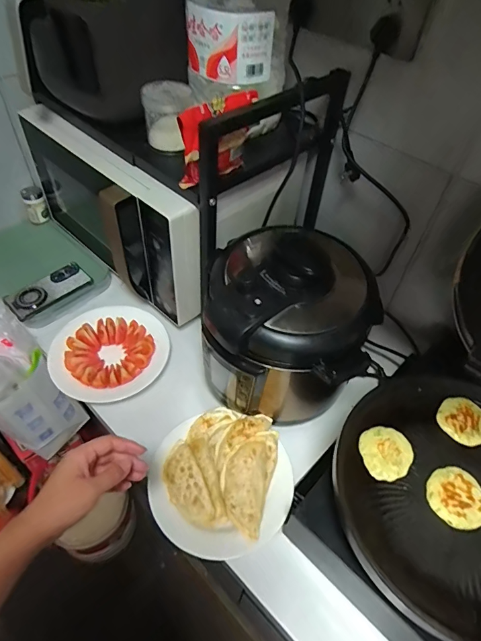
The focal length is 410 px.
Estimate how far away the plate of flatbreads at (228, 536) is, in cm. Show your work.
Edges: (147, 488), (294, 488)
Actual size: about 23.0 cm
Apparent size = 294 - 147 = 147 px
Distance = focal length * actual size / apparent size = 410 * 23.0 / 147 = 64.1 cm
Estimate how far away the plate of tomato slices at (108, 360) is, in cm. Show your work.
Edges: (47, 354), (170, 354)
Actual size: about 23.8 cm
Apparent size = 170 - 47 = 123 px
Distance = focal length * actual size / apparent size = 410 * 23.8 / 123 = 79.3 cm
